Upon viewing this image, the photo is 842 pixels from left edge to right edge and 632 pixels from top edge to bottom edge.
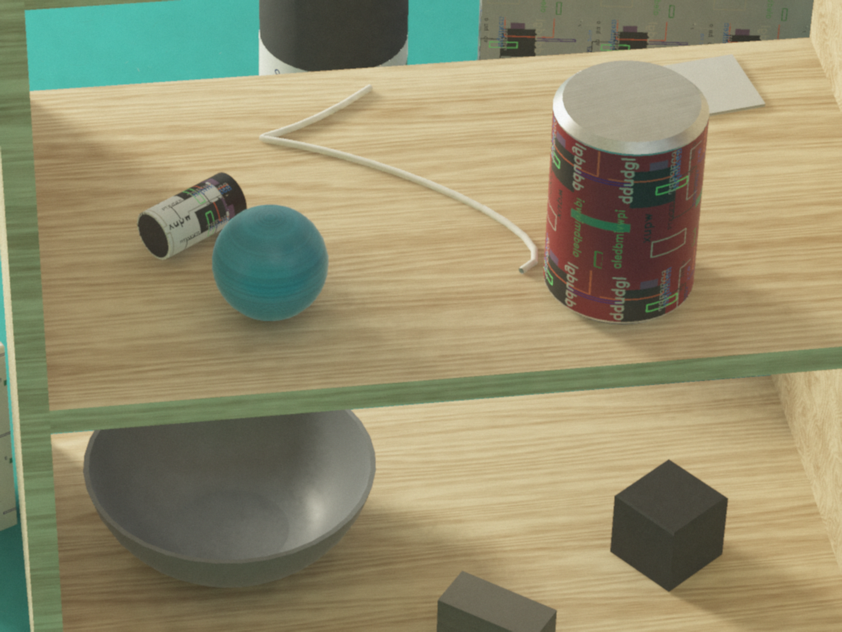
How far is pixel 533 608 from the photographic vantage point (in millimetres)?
1799

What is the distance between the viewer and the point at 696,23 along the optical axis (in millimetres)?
1912

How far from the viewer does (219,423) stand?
6.292 feet

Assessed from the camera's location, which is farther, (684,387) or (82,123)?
(684,387)

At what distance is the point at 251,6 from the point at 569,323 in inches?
28.10

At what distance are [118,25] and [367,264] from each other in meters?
0.650

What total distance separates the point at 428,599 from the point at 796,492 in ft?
0.743

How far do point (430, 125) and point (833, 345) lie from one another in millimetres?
260

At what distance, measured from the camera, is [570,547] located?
188.3 cm

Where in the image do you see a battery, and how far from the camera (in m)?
(191,216), 1.678 m

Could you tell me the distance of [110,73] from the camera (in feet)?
7.367

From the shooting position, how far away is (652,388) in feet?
6.528

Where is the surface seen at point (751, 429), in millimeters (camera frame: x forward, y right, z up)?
(1963, 190, -66)

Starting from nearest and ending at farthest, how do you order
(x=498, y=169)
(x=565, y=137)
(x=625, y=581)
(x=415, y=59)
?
(x=565, y=137) → (x=498, y=169) → (x=625, y=581) → (x=415, y=59)

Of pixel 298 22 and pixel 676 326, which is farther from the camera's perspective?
pixel 298 22

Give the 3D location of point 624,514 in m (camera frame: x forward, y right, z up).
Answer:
(1.854, 0.111, -0.108)

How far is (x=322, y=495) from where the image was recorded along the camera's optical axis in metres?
1.891

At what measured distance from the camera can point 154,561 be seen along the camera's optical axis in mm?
1808

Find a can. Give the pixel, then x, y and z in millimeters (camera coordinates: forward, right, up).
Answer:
(625, 191), at (1599, 96, 58)
